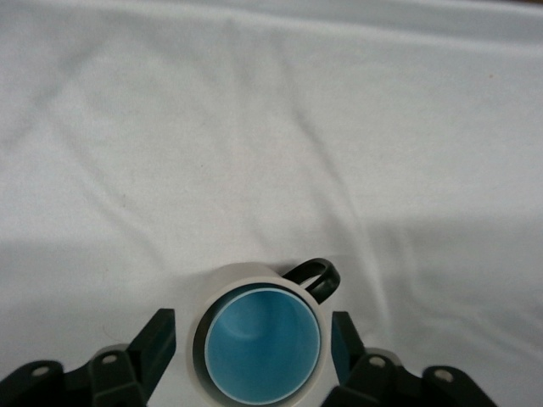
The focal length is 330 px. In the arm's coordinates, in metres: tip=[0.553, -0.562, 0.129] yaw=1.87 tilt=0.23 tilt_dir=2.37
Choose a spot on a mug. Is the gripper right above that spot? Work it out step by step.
Mug: pixel (259, 341)
Spot straight below the gripper: (232, 280)
Gap right in the image ≈ 0.020 m
Gap up in the image ≈ -0.050 m
Image right, in the arm's axes = (cos(yaw), sin(yaw)) = (cos(1.87), sin(1.87)) = (-0.295, 0.956)
Image up, in the arm's axes = (-sin(yaw), cos(yaw)) = (-0.956, -0.295)
Move = gap right × image right + gap up × image up = 0.020 × (-0.295, 0.956) + (-0.050) × (-0.956, -0.295) = (0.042, 0.034) m
Target = tip + move = (0.553, -0.562) + (0.042, 0.034) = (0.595, -0.528) m
Distance to move = √(0.042² + 0.034²) = 0.054 m
Lined up (within 0.02 m)? 0.054 ≥ 0.02, so no
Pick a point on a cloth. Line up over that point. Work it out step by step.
Cloth: pixel (183, 139)
Spot straight below the gripper: (232, 280)
Gap right in the image ≈ -0.041 m
Gap up in the image ≈ 0.126 m
Image right, in the arm's axes = (cos(yaw), sin(yaw)) = (cos(1.87), sin(1.87)) = (-0.295, 0.956)
Image up, in the arm's axes = (-sin(yaw), cos(yaw)) = (-0.956, -0.295)
Move = gap right × image right + gap up × image up = -0.041 × (-0.295, 0.956) + 0.126 × (-0.956, -0.295) = (-0.108, -0.076) m
Target = tip + move = (0.553, -0.562) + (-0.108, -0.076) = (0.445, -0.638) m
Distance to move = √((-0.108)² + (-0.076)²) = 0.132 m
Already lined up (within 0.02 m)? 0.132 ≥ 0.02, so no
